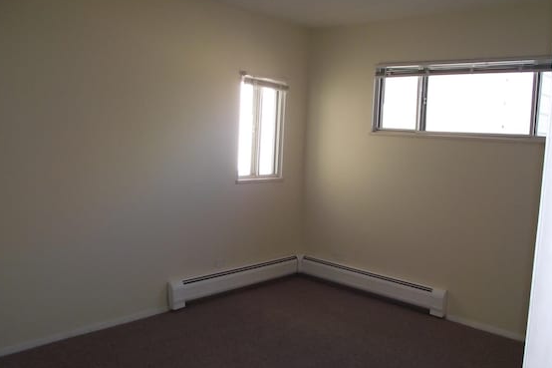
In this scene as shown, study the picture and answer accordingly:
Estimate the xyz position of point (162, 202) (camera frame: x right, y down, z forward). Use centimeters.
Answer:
(-95, 16, 383)

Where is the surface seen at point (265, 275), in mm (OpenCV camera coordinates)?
(-106, 947, 4679)

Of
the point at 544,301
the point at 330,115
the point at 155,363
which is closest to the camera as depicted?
the point at 544,301

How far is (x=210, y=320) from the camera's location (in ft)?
12.3

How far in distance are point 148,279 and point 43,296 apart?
2.68 ft

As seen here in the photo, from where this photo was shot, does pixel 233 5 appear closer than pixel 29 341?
No

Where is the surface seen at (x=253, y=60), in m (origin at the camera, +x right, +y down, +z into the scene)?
(-0.22, -1.20, 4.41)

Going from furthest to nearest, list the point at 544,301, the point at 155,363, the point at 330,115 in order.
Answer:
1. the point at 330,115
2. the point at 155,363
3. the point at 544,301

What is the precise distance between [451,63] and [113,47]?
2.79 m

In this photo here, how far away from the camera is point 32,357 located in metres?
3.04

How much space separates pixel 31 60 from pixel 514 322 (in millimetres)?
4089

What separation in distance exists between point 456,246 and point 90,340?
3.06 metres

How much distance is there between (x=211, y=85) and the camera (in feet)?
13.4

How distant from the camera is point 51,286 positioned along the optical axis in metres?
3.23

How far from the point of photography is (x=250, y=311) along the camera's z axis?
398cm

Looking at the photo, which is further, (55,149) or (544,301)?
(55,149)

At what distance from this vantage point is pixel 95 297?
136 inches

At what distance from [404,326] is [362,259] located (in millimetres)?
966

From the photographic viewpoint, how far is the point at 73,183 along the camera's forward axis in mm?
3275

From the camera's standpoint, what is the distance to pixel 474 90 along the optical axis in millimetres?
3889

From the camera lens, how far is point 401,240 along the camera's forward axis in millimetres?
4318

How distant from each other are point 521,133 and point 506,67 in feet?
1.83
